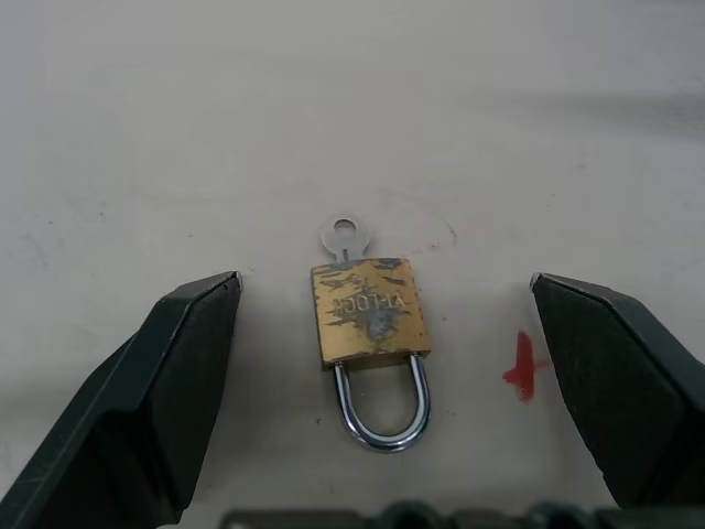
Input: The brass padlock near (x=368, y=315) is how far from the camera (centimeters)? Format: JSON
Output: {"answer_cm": 9.4}
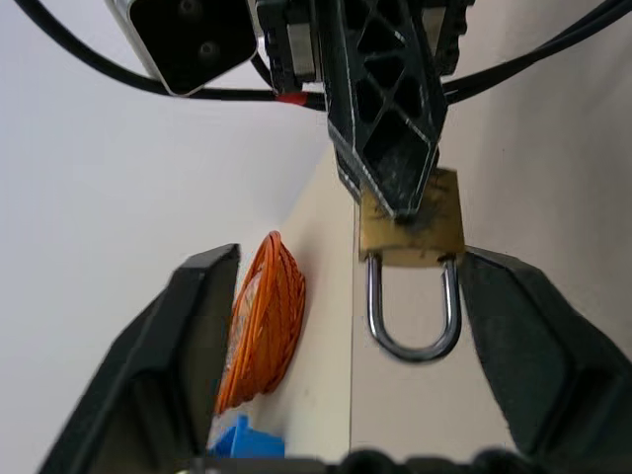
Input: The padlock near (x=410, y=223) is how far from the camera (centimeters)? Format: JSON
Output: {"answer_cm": 8.8}
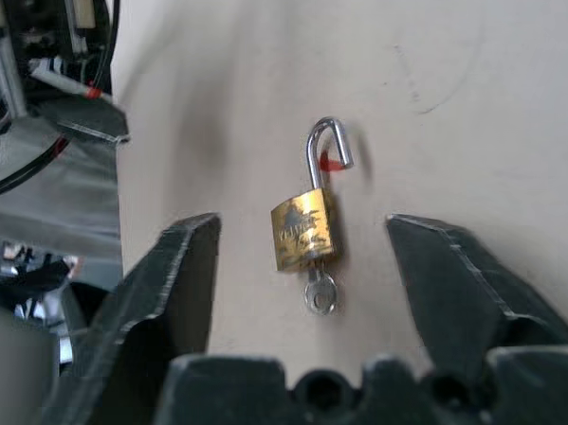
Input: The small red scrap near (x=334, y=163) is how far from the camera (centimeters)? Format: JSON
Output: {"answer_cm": 13.5}
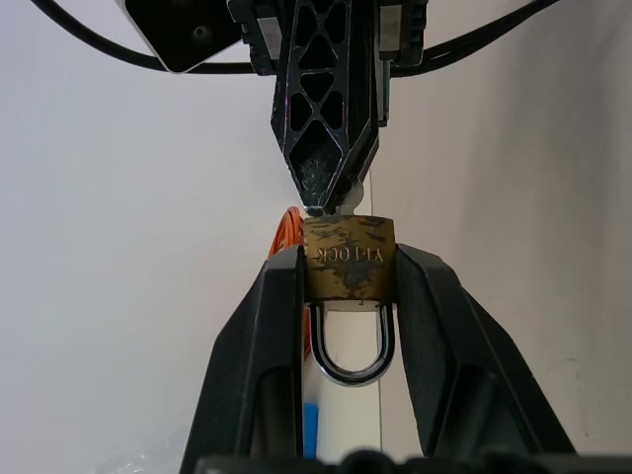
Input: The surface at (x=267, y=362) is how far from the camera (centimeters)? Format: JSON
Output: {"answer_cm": 6.1}
